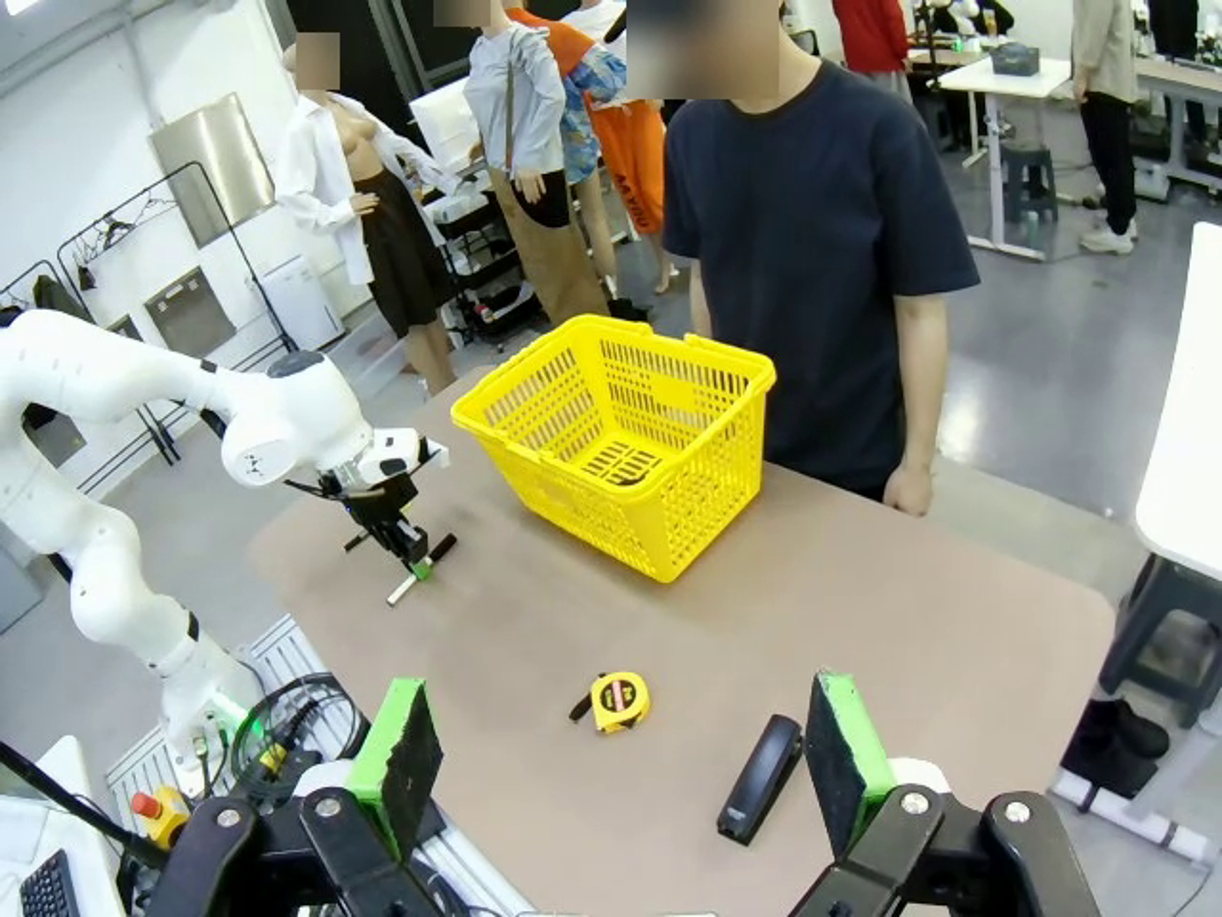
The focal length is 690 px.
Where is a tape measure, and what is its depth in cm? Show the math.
Pixel: (617, 698)
Endpoints: (597, 727), (638, 677)
Apparent size = sqrt((638 - 597)^2 + (727 - 677)^2) = 65 px
Real size ≈ 6.7 cm
Depth = focal length * real size / apparent size = 690 * 6.7 / 65 = 71.1 cm
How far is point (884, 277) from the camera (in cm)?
82.2
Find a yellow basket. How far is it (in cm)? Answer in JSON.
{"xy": [625, 430], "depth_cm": 103.1}
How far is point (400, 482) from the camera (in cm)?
83.7
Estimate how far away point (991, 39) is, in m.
3.578
